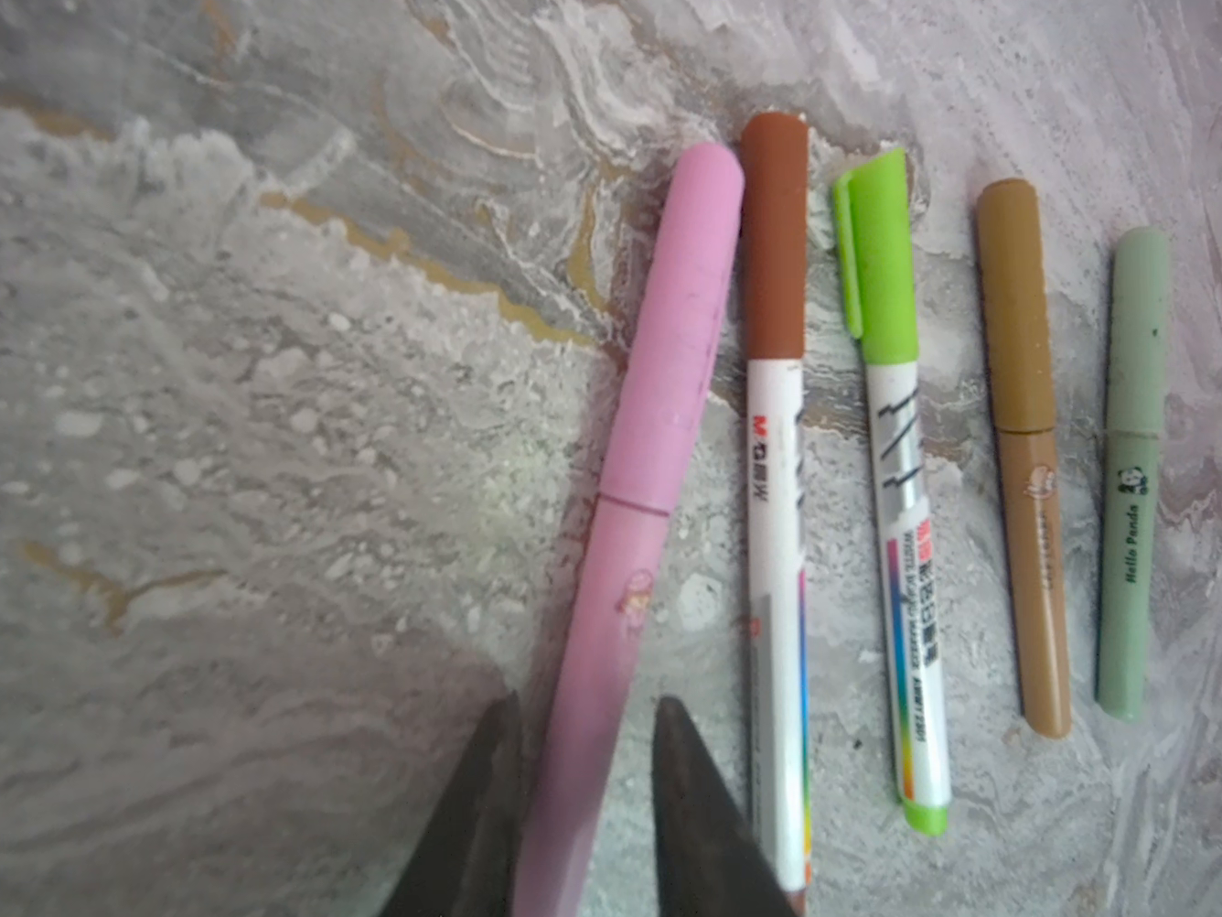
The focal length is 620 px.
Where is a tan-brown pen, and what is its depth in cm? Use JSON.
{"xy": [1011, 253], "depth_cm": 15.0}
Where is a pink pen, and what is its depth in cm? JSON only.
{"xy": [663, 391], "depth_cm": 10.1}
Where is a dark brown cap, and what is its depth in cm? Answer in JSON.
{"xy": [773, 143], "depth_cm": 11.3}
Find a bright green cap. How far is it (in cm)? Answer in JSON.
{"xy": [871, 196], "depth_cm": 12.7}
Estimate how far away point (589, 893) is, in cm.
10.6
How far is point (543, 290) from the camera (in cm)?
10.1
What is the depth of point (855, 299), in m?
0.132
